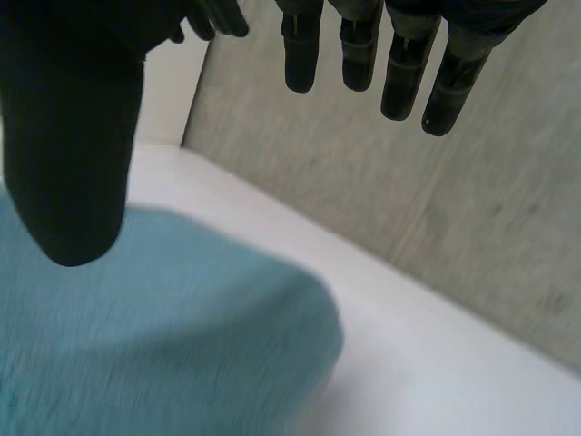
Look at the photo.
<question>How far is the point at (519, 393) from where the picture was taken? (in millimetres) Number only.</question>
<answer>364</answer>
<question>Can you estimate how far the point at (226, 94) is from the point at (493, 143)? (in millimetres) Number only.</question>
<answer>541</answer>
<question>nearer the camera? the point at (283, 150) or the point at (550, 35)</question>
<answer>point at (550, 35)</answer>
